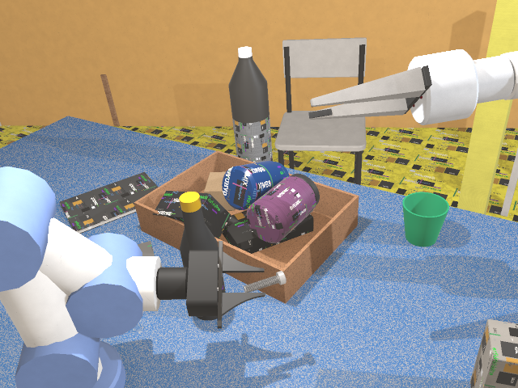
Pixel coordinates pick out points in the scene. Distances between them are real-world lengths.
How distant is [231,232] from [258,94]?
321mm

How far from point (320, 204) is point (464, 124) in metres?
2.643

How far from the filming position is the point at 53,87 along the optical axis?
3644mm

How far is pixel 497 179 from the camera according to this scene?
8.825 feet

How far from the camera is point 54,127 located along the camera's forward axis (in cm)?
151.7

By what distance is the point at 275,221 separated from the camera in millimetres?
828

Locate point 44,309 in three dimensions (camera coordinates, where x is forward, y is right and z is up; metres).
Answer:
(0.557, -0.256, -0.139)

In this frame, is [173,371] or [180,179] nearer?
[173,371]

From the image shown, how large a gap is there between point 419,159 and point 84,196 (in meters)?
2.327

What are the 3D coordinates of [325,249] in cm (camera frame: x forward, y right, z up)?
(87.3, 12.5, -10.4)

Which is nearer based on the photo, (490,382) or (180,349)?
(490,382)

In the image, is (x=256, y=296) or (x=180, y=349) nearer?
(x=256, y=296)

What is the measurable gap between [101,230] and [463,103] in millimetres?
779

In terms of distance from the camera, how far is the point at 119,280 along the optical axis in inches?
23.28

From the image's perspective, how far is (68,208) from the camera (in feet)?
3.577

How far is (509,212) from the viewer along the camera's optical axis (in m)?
2.427

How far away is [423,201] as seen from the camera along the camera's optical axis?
0.917 m
